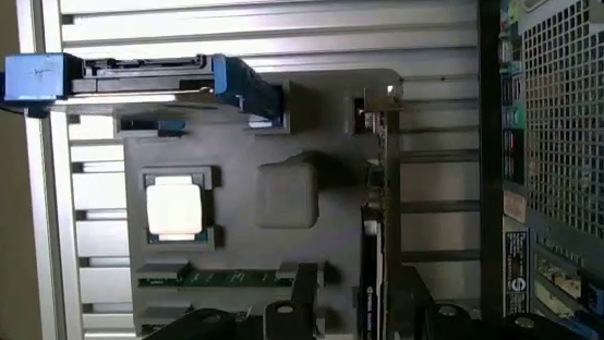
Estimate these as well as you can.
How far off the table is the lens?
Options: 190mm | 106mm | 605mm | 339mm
339mm
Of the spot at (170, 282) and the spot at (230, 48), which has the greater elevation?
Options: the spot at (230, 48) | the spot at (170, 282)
the spot at (170, 282)
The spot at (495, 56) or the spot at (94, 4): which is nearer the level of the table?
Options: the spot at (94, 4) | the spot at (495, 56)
the spot at (94, 4)
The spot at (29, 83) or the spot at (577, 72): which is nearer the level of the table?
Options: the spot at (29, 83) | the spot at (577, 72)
the spot at (577, 72)
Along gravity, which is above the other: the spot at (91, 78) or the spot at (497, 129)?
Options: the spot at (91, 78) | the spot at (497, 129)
the spot at (91, 78)
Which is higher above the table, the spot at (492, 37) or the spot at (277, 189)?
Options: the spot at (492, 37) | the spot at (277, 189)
the spot at (277, 189)
